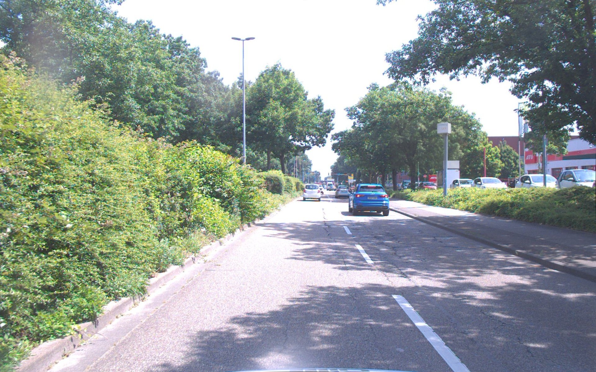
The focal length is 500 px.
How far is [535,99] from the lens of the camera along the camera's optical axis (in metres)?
16.8

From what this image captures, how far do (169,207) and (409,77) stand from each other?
951 centimetres

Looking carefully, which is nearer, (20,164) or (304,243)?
(20,164)

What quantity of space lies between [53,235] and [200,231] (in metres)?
6.95

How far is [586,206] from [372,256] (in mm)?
10652

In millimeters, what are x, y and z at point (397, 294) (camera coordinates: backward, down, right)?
(-7140, 1513, 1348)

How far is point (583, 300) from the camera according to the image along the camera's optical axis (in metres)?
6.90

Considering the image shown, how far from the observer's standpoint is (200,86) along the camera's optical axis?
4763cm

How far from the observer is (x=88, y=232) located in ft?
16.7

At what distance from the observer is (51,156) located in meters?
4.82

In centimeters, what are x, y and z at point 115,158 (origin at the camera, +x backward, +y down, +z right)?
(-638, -30, -238)

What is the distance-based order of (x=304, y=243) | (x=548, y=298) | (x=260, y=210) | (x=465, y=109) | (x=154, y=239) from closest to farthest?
(x=548, y=298) → (x=154, y=239) → (x=304, y=243) → (x=260, y=210) → (x=465, y=109)

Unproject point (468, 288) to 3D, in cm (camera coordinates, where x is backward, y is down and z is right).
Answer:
(-765, 154, 252)

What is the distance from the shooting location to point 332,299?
686cm

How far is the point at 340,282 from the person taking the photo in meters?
8.00

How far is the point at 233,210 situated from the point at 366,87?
46.7m

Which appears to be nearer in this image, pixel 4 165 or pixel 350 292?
pixel 4 165

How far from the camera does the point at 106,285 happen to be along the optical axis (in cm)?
556

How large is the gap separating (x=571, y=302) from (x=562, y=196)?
13.9 m

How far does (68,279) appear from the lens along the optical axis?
15.6ft

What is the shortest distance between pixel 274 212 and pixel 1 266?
908 inches

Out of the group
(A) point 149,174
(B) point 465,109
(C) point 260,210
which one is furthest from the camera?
(B) point 465,109

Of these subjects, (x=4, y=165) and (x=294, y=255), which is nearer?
(x=4, y=165)
